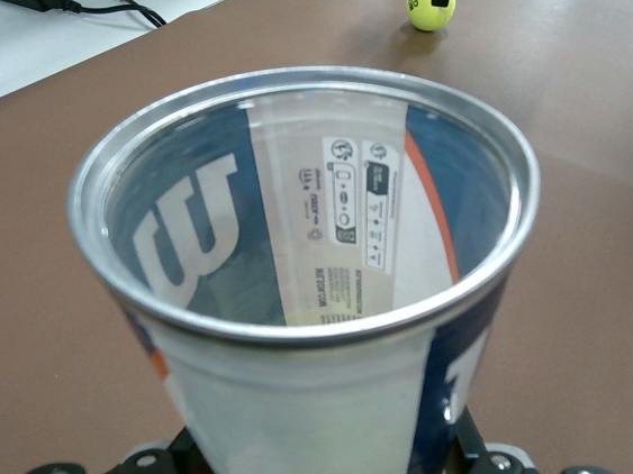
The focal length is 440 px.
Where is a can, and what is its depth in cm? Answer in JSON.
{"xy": [327, 315], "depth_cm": 18.4}
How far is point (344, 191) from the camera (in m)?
0.153
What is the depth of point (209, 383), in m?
0.078
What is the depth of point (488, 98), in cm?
51.5
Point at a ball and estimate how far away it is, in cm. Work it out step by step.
Pixel: (432, 8)
Endpoints: (407, 10), (454, 10)
Apparent span = 454 − 407 = 47 px
True span ≈ 6.4 cm
Depth = focal length × true span / apparent span = 440 × 6.4 / 47 = 59.9 cm
